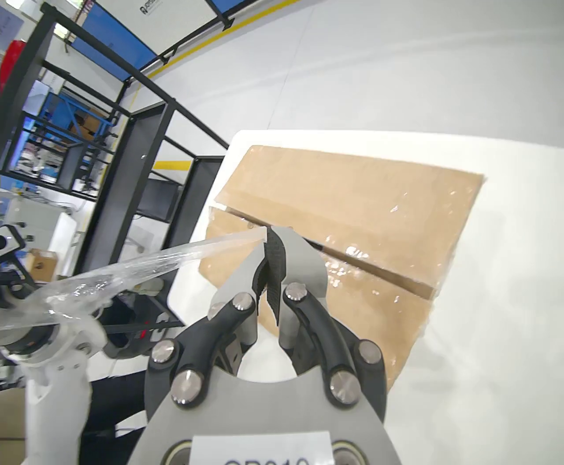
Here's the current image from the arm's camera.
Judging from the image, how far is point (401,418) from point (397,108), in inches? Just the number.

48.1

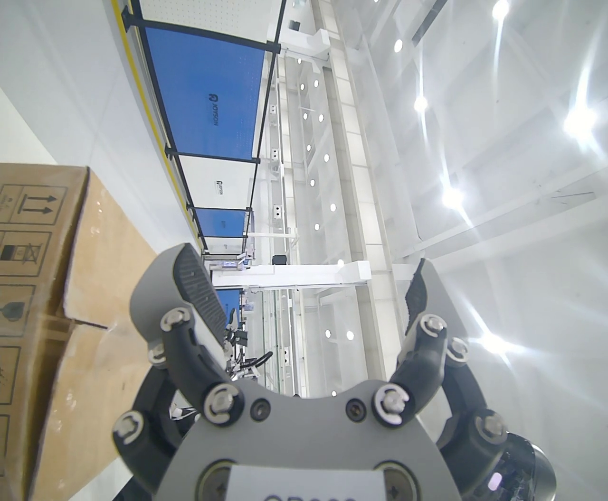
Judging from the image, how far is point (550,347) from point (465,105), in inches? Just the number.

167.7

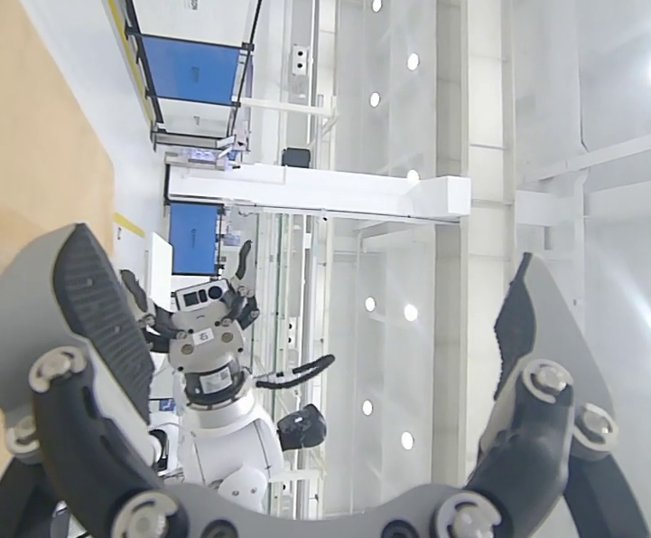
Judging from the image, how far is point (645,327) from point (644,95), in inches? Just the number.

88.9

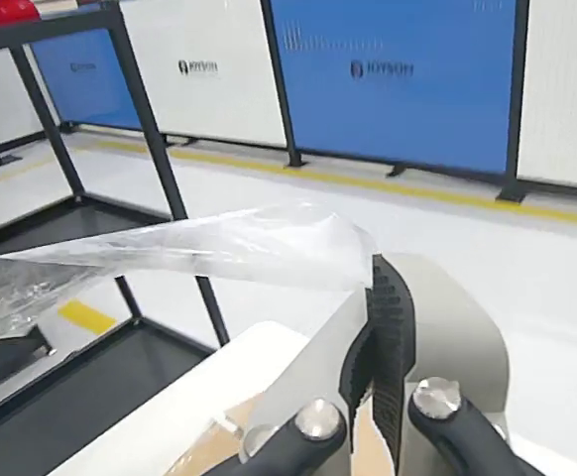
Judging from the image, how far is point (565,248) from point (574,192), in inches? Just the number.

20.4

